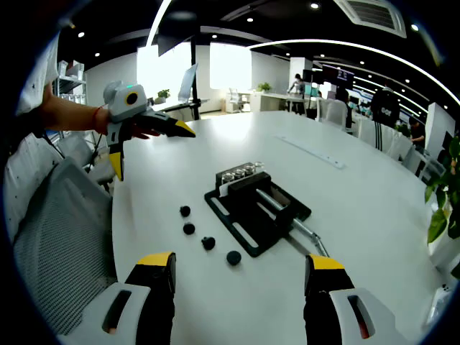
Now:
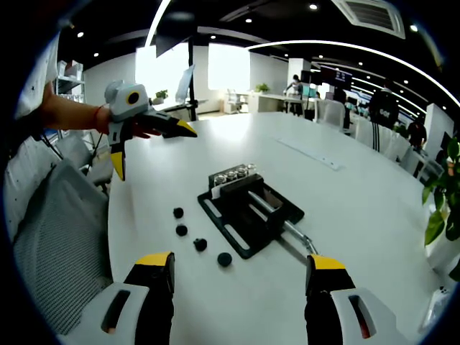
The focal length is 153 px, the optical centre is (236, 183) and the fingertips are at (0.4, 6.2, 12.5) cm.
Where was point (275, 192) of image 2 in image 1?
[282, 190]
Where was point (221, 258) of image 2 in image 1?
[229, 256]
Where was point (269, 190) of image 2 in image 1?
[276, 188]
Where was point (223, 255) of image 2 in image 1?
[232, 253]
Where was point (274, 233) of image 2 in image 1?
[282, 231]
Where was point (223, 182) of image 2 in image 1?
[230, 180]
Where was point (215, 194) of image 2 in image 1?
[223, 192]
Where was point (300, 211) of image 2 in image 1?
[307, 209]
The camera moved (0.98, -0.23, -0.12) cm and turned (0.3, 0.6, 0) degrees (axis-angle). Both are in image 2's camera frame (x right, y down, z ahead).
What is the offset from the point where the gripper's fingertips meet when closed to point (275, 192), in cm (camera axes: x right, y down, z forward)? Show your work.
Same point in image 1: (282, 190)
Lens distortion: small
Without the rotation = (282, 190) rotated by (-0.3, -0.6, 0) degrees = (280, 191)
Disparity in x = 280 - 275 = 5 px, too small to triangulate
Estimated depth ≈ 29.8 cm
Right of the camera ≈ 7.8 cm
Down from the camera ≈ 1.7 cm
From the fingertips = (right, down, depth) - fingertips = (7.8, 1.7, 29.8) - (0.4, 6.2, 12.5) = (7.4, -4.5, 17.3) cm
Is that point where the fingertips would close? no
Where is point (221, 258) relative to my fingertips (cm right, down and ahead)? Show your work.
Same point in image 1: (229, 256)
Lens distortion: small
Without the rotation = (229, 256) rotated by (-0.3, -0.6, 0) degrees = (227, 257)
Disparity in x = 227 - 221 = 6 px, too small to triangulate
Estimated depth ≈ 17.8 cm
Right of the camera ≈ -2.0 cm
Down from the camera ≈ 9.5 cm
From the fingertips = (right, down, depth) - fingertips = (-2.0, 9.5, 17.8) - (0.4, 6.2, 12.5) = (-2.4, 3.3, 5.3) cm
Is that point where the fingertips would close? no
